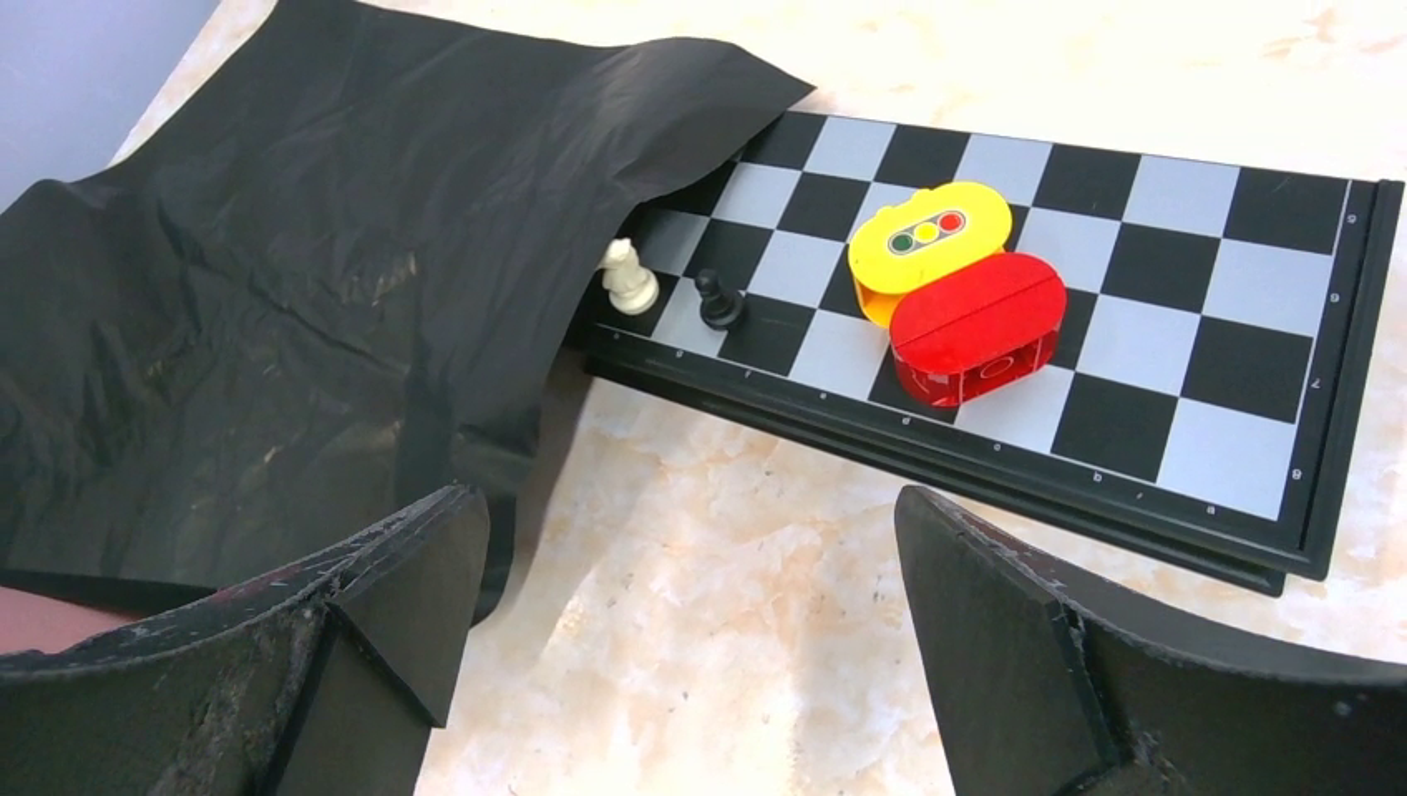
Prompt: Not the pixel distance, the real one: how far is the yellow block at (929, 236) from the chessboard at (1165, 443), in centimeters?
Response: 11.4 cm

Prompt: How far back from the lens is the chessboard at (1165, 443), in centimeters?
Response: 25.6 cm

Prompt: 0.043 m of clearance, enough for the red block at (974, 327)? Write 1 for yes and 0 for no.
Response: 0

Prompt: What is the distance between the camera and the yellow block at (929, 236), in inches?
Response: 11.0 in

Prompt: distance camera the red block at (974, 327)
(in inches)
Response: 10.3 in

